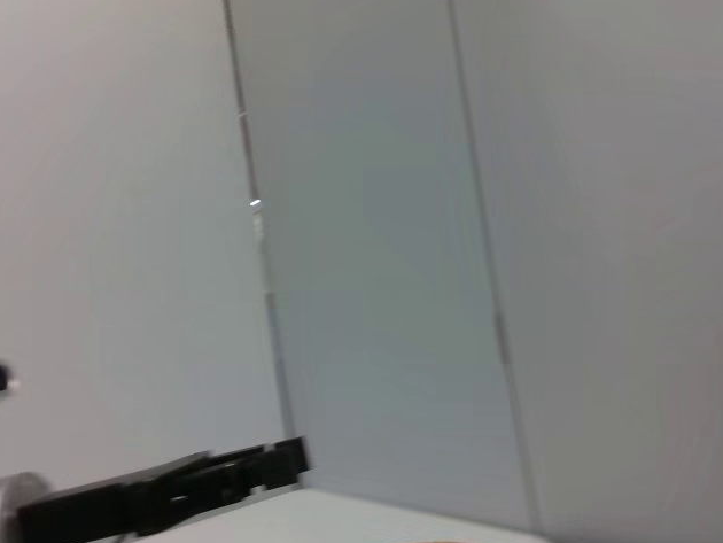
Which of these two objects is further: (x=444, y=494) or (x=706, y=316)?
(x=444, y=494)

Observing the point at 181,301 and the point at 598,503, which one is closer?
the point at 598,503

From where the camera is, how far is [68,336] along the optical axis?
2.752 feet

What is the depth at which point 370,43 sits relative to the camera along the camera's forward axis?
30.26 inches

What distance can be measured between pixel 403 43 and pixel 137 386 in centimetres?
52.3

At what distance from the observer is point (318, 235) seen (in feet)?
2.955

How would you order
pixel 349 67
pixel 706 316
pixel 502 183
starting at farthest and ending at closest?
pixel 349 67, pixel 502 183, pixel 706 316

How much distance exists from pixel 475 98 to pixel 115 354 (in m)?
0.533

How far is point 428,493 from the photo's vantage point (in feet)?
2.539

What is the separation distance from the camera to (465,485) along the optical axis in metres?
0.724

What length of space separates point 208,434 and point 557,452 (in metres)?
0.486

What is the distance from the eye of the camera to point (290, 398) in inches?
39.04

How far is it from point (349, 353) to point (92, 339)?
312 millimetres

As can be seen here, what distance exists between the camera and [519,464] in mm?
662

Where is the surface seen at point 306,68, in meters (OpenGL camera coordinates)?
(-0.068, 0.253, -0.869)

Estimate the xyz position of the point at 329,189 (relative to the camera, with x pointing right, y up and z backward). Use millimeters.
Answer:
(-39, 102, -867)

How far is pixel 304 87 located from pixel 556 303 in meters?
0.446

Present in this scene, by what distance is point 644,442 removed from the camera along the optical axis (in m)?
0.551

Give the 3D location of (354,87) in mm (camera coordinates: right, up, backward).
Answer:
(-9, 211, -802)

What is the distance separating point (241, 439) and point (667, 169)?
0.658m

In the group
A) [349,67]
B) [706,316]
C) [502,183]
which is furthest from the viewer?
[349,67]

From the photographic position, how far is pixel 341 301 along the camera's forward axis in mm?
875
